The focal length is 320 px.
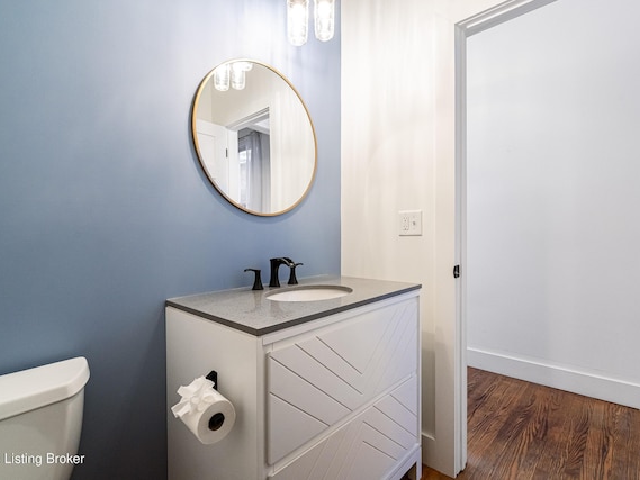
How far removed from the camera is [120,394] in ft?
3.35

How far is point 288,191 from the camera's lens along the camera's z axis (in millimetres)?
1491

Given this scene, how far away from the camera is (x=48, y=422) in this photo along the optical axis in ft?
2.41

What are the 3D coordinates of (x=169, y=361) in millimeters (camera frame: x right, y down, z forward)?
(-525, 422, 1096)

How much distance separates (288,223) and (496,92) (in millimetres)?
1957

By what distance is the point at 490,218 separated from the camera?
7.76 feet

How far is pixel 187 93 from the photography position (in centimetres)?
117

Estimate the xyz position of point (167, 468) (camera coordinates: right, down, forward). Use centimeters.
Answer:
(-54, 81, 112)

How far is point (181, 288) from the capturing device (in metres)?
1.15

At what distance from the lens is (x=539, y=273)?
2163 mm

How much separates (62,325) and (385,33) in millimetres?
1791

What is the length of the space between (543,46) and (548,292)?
1672 mm

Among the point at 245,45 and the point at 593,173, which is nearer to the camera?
the point at 245,45

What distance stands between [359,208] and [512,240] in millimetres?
1319

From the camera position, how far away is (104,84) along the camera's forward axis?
982mm

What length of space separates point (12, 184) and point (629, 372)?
298 centimetres

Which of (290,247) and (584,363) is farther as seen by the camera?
(584,363)

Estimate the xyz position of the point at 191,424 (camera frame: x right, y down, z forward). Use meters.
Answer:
(-0.31, 0.45, 0.77)

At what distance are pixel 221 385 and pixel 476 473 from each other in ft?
4.11

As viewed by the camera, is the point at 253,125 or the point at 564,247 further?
the point at 564,247

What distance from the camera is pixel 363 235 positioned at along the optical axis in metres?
1.67

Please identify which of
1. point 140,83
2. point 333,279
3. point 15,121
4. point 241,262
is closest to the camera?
point 15,121

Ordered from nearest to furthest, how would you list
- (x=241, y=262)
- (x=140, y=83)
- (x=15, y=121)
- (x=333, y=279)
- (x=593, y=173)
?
1. (x=15, y=121)
2. (x=140, y=83)
3. (x=241, y=262)
4. (x=333, y=279)
5. (x=593, y=173)
